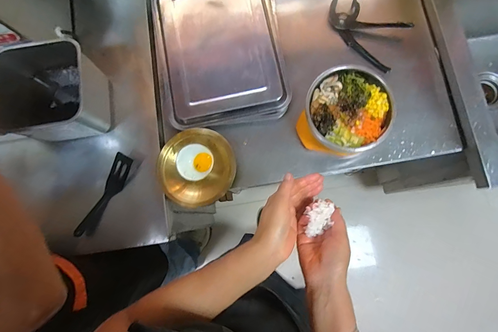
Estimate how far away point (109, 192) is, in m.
0.60
